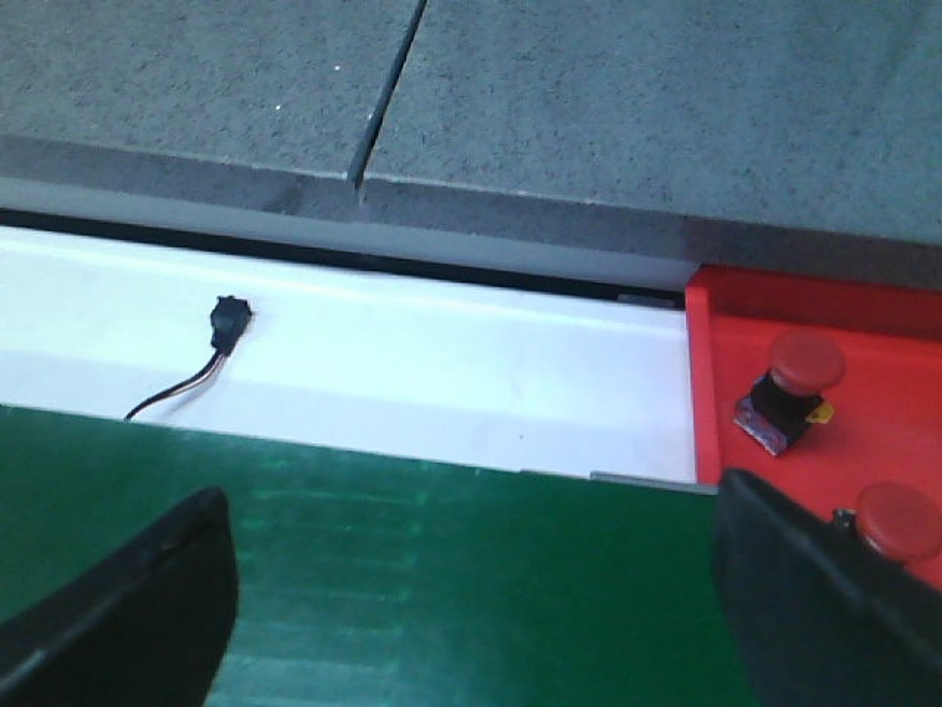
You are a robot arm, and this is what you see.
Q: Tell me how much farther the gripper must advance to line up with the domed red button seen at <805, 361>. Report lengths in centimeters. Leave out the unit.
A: 25.3
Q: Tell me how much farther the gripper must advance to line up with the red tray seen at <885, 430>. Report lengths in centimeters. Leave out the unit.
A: 29.8
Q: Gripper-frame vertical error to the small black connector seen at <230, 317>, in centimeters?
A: 8.3 down
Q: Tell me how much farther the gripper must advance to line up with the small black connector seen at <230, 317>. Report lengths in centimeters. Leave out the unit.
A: 34.6
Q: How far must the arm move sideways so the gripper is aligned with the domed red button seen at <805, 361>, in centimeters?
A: 17.1 to the right
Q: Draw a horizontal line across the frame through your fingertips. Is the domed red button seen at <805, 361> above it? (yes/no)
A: yes
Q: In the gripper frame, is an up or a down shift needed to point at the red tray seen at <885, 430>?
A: down
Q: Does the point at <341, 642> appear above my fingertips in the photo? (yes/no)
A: no
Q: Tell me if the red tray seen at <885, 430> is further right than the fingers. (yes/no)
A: yes
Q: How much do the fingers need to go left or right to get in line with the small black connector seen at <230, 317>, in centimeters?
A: 15.9 to the left
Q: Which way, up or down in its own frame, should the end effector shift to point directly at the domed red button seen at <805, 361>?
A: down
